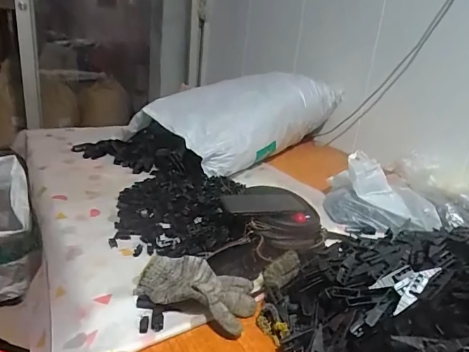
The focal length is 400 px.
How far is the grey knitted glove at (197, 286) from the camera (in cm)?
61.7
